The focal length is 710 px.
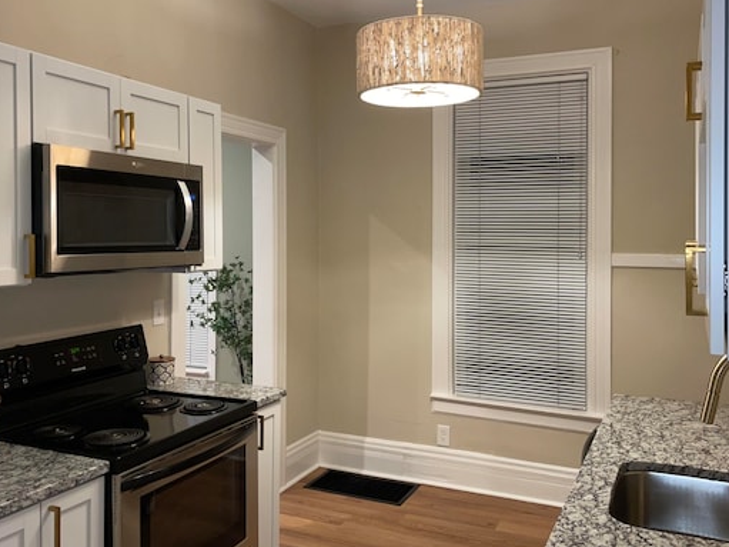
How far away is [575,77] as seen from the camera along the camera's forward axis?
3.84 m

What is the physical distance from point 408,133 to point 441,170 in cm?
31

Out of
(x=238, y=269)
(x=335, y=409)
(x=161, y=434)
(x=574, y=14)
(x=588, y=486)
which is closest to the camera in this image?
(x=588, y=486)

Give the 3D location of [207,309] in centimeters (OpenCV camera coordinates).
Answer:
(-117, 26, 525)

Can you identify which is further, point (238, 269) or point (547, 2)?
point (238, 269)

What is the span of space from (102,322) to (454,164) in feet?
7.28

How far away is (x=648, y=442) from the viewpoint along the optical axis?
2.33 metres

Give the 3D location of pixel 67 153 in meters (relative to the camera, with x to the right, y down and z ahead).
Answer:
(-0.91, -0.37, 2.16)

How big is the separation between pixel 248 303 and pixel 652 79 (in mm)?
3073

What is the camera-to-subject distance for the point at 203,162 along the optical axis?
285 cm

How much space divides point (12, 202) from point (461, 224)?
263 cm

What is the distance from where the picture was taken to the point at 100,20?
9.20 feet

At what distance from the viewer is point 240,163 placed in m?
5.51

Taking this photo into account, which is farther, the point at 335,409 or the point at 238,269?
the point at 238,269

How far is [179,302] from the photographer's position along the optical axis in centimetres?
321

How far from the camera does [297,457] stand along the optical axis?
431 centimetres

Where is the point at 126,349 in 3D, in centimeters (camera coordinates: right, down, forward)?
(-96, 30, 284)

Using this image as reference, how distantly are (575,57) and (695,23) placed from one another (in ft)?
1.95

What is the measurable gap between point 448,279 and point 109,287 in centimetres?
203

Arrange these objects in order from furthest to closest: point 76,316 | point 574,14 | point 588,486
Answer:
1. point 574,14
2. point 76,316
3. point 588,486

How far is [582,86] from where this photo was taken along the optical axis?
3.82 metres

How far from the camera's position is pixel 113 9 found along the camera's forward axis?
113 inches

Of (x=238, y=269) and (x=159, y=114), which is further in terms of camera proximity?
(x=238, y=269)
